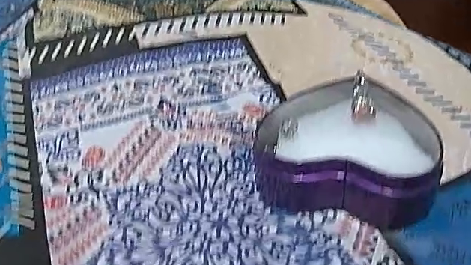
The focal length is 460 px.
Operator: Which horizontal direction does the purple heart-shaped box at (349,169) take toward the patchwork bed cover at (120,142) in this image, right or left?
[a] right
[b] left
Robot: [b] left
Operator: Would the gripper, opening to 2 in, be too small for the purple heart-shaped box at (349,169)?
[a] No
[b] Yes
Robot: [b] Yes
